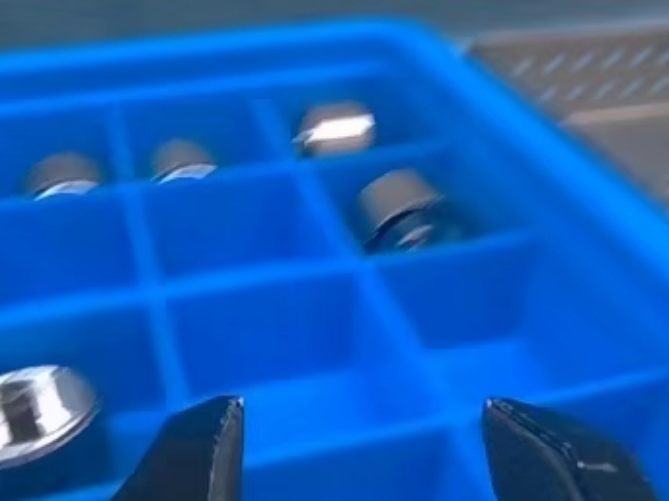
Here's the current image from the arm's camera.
Query: Which is nearer in depth, the point at (547, 437) or the point at (350, 295)?
Result: The point at (547, 437)
Query: The point at (494, 215) and the point at (373, 143): which is further from the camera?
Result: The point at (373, 143)
Query: The point at (133, 478) closer than 100 mm to the lens?
Result: Yep
Query: If you measured from the camera, would the point at (439, 106) or the point at (510, 332) be closer?
Result: The point at (510, 332)
